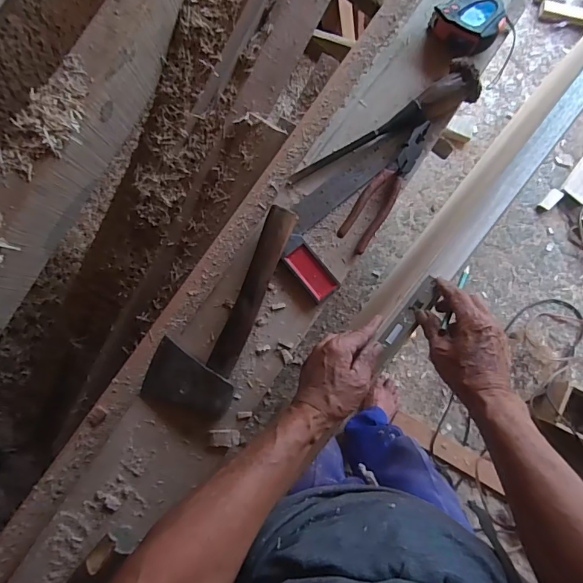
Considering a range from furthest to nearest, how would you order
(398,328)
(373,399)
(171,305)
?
(373,399)
(171,305)
(398,328)

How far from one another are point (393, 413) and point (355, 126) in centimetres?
87.9

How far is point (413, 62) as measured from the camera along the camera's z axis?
603 mm

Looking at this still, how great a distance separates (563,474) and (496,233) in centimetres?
107.0

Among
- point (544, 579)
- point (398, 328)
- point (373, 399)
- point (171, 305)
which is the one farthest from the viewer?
point (373, 399)

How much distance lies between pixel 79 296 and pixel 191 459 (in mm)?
563

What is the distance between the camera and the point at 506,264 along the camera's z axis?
1.297m

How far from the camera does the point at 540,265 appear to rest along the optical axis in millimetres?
1295

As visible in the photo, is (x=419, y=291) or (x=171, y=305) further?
(x=171, y=305)

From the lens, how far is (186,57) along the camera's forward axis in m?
0.686

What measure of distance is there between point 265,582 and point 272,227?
0.372 m

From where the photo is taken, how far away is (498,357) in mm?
448

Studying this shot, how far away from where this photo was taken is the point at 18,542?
61.9cm

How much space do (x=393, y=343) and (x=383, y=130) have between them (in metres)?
0.287

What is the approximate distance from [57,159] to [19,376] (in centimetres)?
76.7

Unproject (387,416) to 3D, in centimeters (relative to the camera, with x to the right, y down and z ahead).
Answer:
(26.4, 34.4, 119.9)

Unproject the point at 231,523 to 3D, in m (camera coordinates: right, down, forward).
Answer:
(-0.050, 0.194, 0.363)

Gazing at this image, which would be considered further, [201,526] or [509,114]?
[509,114]

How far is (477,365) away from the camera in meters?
0.441

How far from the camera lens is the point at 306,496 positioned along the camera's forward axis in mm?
481

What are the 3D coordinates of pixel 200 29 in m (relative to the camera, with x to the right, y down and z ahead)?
(-0.140, -0.404, 0.670)

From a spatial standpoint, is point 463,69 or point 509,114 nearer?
point 463,69

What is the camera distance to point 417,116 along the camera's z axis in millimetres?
575
